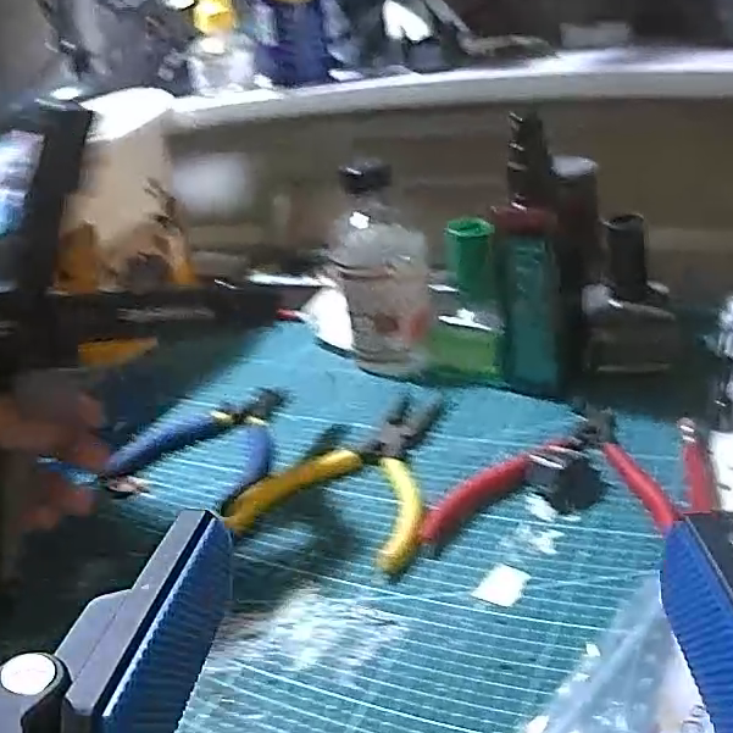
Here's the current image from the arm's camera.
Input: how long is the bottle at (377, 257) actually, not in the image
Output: 4.4 inches
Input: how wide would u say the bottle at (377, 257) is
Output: 1.9 inches
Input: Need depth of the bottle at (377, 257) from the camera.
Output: 15.0 inches
